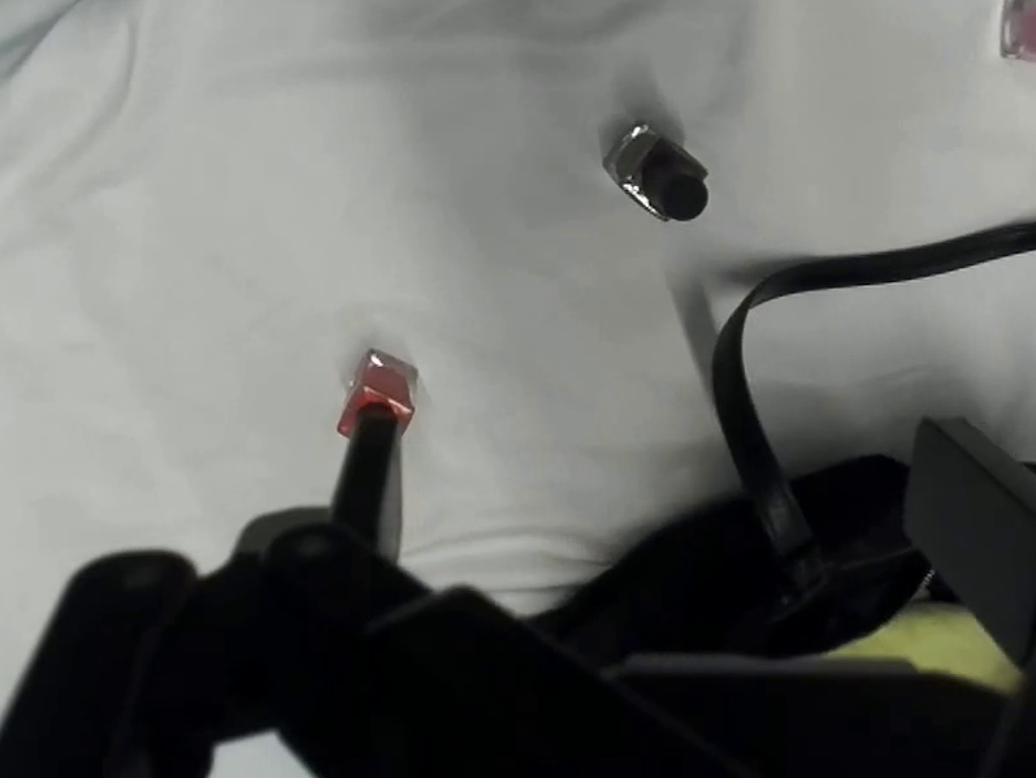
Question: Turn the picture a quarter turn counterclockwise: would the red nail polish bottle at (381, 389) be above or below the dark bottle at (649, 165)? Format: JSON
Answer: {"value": "below"}

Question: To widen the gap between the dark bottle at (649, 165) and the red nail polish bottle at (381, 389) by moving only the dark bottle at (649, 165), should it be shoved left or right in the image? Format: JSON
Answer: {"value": "right"}

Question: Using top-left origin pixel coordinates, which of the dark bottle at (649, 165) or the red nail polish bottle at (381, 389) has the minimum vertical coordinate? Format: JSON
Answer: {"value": "the dark bottle"}

